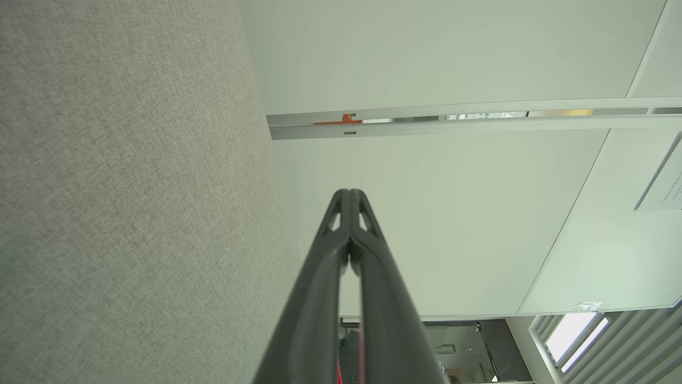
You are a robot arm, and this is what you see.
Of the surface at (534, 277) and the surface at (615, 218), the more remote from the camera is the surface at (534, 277).
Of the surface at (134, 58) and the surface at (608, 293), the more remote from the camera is the surface at (608, 293).
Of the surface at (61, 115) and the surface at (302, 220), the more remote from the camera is the surface at (302, 220).
